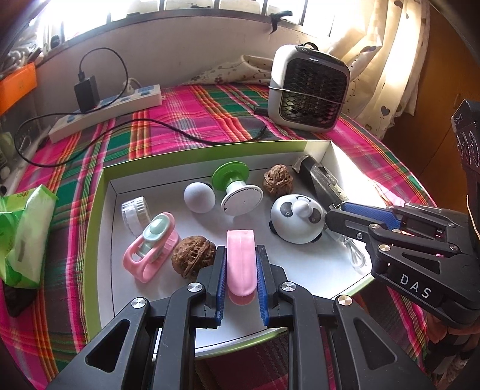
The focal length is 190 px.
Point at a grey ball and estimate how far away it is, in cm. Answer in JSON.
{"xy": [199, 198], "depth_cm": 13.7}
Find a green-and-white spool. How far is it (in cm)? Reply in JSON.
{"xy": [237, 192], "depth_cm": 12.8}
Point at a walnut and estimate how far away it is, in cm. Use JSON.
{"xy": [193, 261], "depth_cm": 10.2}
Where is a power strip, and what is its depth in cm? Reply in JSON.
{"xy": [108, 110], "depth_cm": 24.0}
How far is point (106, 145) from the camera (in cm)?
20.0
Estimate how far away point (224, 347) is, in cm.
6.6
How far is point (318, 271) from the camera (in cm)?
13.0
